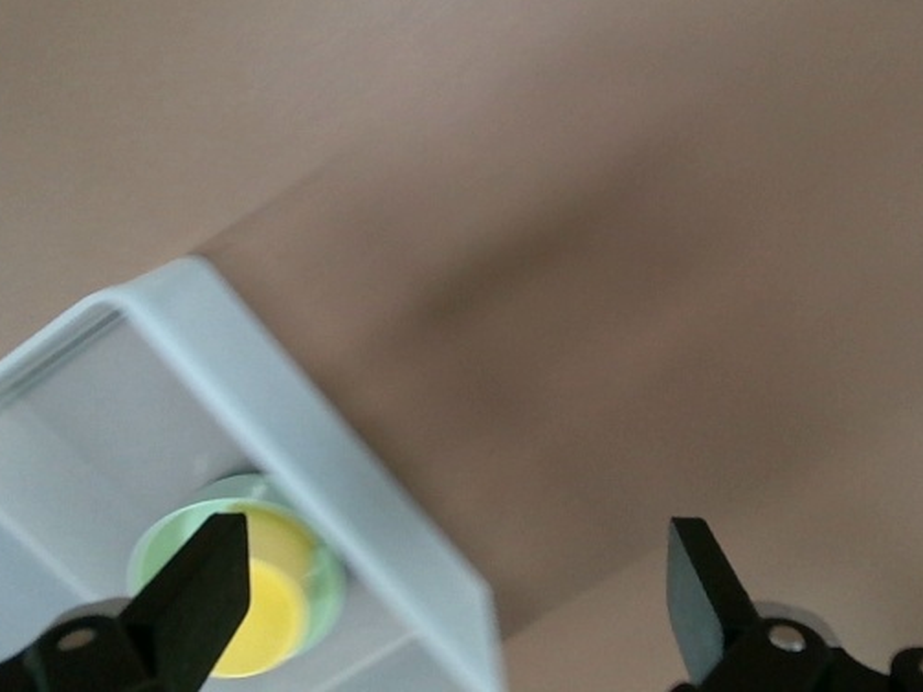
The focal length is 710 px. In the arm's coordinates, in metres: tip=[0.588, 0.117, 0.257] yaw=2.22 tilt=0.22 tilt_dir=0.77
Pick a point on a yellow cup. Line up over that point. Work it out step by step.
Yellow cup: at (272, 621)
Going straight down, the gripper lands at: (475, 230)
Error right in the picture ≈ -0.119 m
Error up in the picture ≈ -0.196 m
Picture right, in the arm's axes = (cos(yaw), sin(yaw)) = (cos(2.22), sin(2.22)) = (-0.605, 0.797)
Picture up, in the arm's axes = (-sin(yaw), cos(yaw)) = (-0.797, -0.605)
Move = error right × picture right + error up × picture up = -0.119 × (-0.605, 0.797) + (-0.196) × (-0.797, -0.605) = (0.228, 0.024) m
Goal = tip + move = (0.588, 0.117) + (0.228, 0.024) = (0.816, 0.141) m
Distance to move = √(0.228² + 0.024²) = 0.229 m
Lined up before moving (within 0.02 m)? 0.229 ≥ 0.02, so no
